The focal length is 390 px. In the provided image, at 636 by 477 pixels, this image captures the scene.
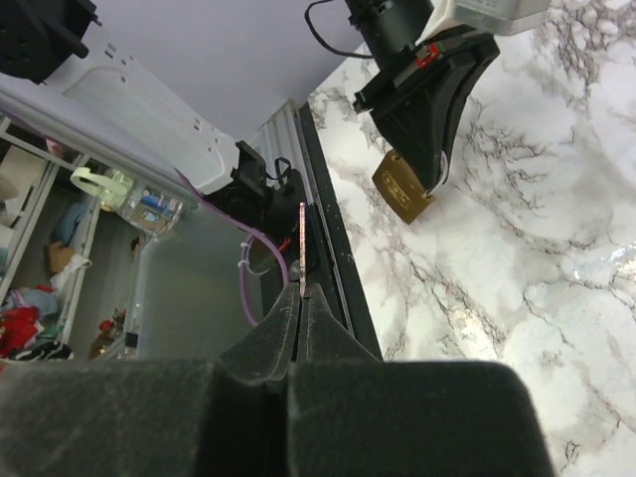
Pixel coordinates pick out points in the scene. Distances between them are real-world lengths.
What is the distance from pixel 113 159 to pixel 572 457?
0.80 metres

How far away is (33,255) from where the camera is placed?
7.261ft

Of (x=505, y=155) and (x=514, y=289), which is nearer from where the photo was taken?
(x=514, y=289)

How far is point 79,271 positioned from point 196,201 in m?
1.66

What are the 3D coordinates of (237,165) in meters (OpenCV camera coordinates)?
(-0.102, -0.091, 0.474)

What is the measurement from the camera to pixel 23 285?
80.33 inches

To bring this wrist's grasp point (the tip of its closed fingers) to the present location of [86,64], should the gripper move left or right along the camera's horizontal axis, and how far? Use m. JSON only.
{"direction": "left", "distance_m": 0.195}

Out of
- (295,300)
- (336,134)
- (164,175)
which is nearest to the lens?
(295,300)

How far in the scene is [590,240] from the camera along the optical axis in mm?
306

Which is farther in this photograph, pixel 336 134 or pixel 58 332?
pixel 58 332

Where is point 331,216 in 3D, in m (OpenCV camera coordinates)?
(0.015, -0.034, 0.540)

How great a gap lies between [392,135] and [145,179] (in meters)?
0.61

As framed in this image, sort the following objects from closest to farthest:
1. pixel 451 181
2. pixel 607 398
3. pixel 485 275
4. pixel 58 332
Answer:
pixel 607 398 < pixel 485 275 < pixel 451 181 < pixel 58 332

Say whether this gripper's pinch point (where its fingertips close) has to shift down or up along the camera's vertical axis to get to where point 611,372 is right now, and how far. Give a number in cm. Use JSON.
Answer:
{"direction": "down", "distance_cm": 7.1}

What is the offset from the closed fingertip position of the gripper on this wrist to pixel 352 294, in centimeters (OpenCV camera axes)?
(4.3, 4.4, 31.0)

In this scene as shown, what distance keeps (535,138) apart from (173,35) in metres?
0.56

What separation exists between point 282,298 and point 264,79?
2.183 ft

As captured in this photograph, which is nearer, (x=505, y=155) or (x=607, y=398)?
(x=607, y=398)

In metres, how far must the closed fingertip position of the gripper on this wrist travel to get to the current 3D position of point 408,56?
0.20

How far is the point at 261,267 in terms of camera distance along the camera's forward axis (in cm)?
59.8

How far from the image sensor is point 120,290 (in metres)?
2.66

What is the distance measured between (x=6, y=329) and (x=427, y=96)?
2075 mm

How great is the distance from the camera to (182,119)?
0.41 meters

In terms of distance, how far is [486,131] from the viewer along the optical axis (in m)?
0.41

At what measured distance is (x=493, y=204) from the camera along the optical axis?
377 mm

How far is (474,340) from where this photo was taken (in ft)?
1.11

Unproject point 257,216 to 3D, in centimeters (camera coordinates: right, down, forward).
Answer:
(-8.4, -3.3, 52.3)
